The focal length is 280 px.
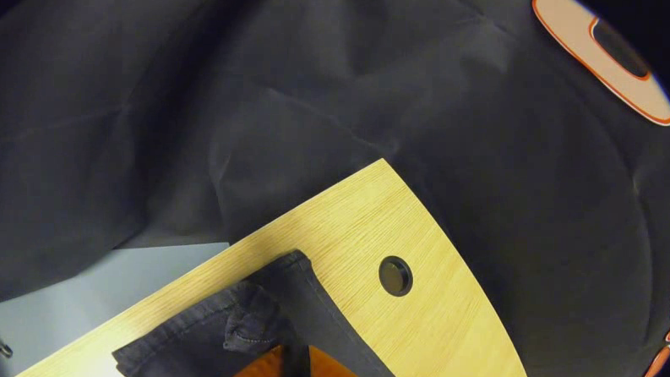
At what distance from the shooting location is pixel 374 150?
514mm

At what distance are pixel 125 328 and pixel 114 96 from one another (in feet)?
1.225

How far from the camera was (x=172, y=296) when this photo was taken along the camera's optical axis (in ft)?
0.597

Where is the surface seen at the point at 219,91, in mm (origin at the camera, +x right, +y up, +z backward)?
(-212, 224, -463)

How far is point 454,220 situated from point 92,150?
65.5cm

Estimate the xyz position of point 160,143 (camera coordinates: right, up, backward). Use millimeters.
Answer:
(-355, 125, -475)

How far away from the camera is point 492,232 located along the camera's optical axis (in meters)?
0.387

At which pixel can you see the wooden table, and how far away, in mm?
(449, 331), 308 mm

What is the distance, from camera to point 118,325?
139 millimetres

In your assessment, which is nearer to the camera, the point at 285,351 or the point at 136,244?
the point at 285,351

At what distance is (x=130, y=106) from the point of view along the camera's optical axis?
335mm

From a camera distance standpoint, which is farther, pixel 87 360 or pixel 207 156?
pixel 207 156

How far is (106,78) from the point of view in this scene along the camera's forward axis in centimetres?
25.3

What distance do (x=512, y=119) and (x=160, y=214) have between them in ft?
2.967

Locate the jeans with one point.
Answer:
[230, 331]

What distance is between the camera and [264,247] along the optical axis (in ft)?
0.850

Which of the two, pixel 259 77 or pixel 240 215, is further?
pixel 240 215

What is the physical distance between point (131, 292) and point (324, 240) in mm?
866

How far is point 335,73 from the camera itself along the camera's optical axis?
1.495ft
